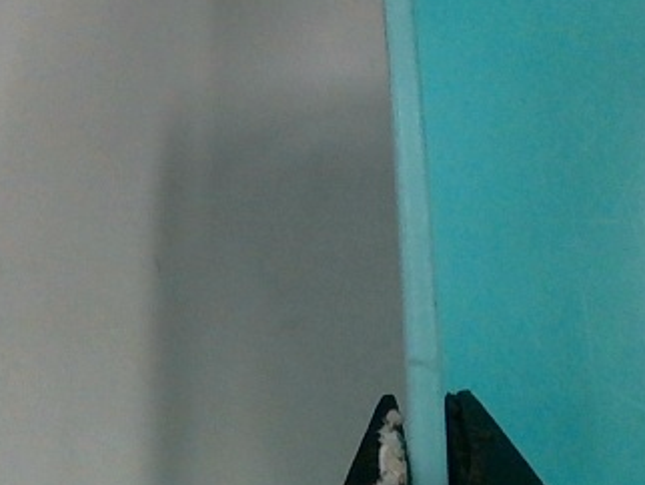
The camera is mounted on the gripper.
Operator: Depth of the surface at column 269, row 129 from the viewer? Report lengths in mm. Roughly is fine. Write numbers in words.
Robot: Three hundred four millimetres
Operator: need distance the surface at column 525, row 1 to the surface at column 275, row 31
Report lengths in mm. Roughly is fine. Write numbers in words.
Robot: One hundred thirty-nine millimetres
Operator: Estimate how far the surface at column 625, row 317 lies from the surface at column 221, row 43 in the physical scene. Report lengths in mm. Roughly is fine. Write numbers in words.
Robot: Two hundred seven millimetres
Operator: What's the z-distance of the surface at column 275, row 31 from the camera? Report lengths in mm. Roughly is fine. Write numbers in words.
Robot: Three hundred twenty-eight millimetres
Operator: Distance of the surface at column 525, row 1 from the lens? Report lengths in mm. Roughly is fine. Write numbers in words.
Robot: Two hundred eleven millimetres
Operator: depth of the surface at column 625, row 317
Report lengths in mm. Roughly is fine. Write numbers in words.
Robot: One hundred eighty-one millimetres
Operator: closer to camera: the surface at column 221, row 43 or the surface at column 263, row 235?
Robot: The surface at column 263, row 235
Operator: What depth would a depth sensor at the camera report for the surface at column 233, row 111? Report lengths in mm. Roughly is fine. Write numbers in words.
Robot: Three hundred nine millimetres
